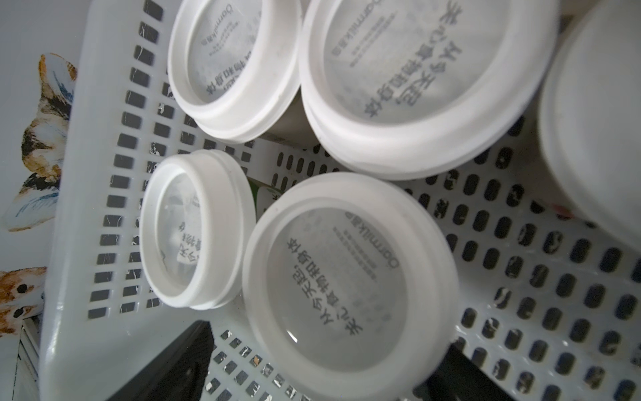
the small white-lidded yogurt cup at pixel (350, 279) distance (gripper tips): 37 mm
